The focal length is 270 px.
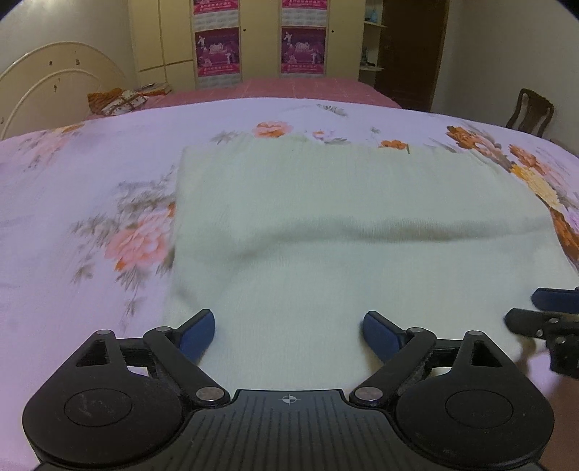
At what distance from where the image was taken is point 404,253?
185mm

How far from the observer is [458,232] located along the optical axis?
19.5cm

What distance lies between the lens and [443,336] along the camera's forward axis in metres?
0.141

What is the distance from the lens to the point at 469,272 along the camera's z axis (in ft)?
0.569

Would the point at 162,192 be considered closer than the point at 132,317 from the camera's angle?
No

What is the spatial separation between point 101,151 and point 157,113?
0.140 metres

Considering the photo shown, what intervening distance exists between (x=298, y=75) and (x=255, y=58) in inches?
16.38

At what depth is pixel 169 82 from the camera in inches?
75.56

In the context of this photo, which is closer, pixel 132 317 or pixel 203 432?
pixel 203 432

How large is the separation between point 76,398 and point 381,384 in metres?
0.084

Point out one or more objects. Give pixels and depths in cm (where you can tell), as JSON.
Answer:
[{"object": "pink cover", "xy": [289, 88], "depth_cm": 141.7}, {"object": "pale green cloth", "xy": [362, 203], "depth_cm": 21.1}, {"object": "floral lilac bedspread", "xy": [71, 188], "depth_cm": 24.8}, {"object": "dark chair", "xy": [532, 108]}, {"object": "cream headboard", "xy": [54, 94]}]

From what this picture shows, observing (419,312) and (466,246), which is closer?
(419,312)

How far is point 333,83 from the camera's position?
5.241 feet

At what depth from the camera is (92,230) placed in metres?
0.203

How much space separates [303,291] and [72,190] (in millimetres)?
301

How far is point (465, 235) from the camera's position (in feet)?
0.640

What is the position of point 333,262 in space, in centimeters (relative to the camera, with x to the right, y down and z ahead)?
(2.9, 0.5, 17.9)

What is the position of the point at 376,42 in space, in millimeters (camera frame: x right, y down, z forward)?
(913, -2242, 2128)
